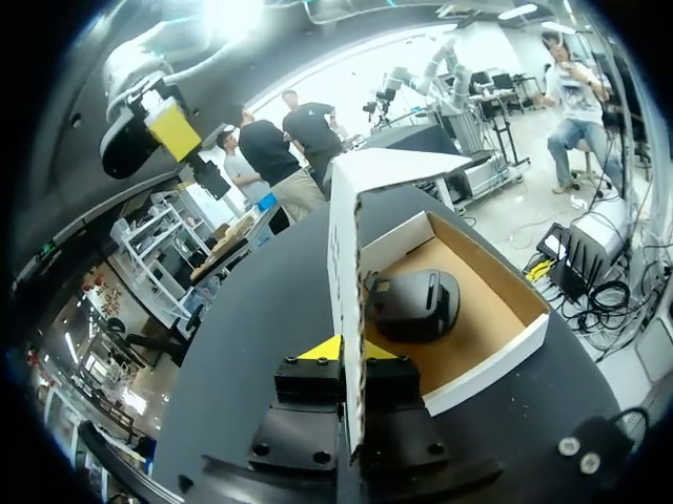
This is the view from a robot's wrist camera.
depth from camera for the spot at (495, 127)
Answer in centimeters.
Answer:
In this image, the depth of the spot at (495, 127) is roughly 132.7 cm.
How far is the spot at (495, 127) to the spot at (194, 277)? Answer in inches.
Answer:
The 3D distance between the spot at (495, 127) and the spot at (194, 277) comes to 110.2 in.
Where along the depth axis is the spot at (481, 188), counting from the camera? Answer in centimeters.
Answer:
Seen from the camera, the spot at (481, 188) lies at a depth of 139.0 cm.
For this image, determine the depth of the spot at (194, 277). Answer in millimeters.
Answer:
Along the camera's viewing axis, the spot at (194, 277) is 1449 mm out.
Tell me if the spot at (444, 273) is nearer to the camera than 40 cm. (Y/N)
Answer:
Y
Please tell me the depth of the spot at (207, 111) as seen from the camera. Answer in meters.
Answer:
The spot at (207, 111) lies at roughly 3.111 m from the camera.
